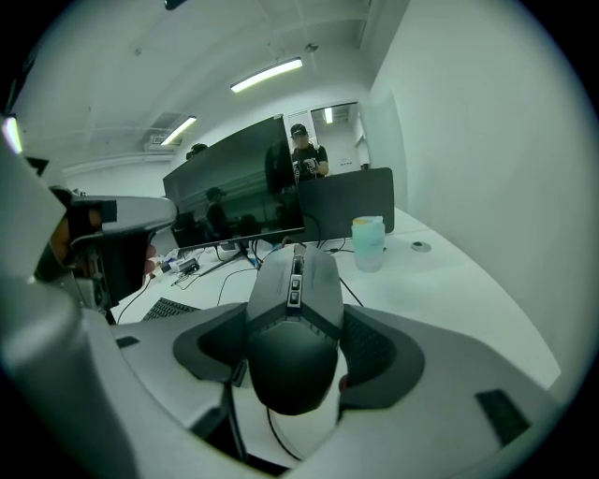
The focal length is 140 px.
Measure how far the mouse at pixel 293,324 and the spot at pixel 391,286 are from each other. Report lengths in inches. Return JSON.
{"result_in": 11.7}
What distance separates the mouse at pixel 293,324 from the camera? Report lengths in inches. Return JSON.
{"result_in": 3.3}
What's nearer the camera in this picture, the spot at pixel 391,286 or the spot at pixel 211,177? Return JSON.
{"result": "spot at pixel 391,286"}
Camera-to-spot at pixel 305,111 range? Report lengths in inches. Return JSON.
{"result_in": 83.6}
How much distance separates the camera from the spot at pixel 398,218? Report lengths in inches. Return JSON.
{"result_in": 24.4}
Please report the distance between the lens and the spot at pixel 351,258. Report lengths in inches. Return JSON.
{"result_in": 16.6}
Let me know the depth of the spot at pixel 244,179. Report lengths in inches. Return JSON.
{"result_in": 15.8}
